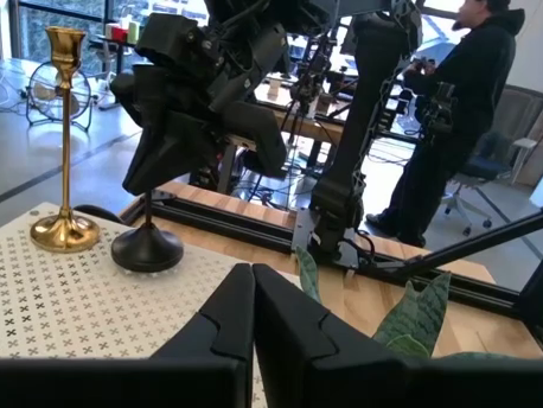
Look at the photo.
Question: Left or right: which direction should I push the white perforated board near x=11, y=300 to close its gap with the photo's centre line?
Answer: Right

Question: If this photo were placed immediately to the right of another photo, would the black holder near x=148, y=248 be closer to the join than to this photo's outer edge?
Answer: Yes

Question: Which way should the gripper drift, right or left, to steer clear of the black holder near x=148, y=248?
Answer: Right

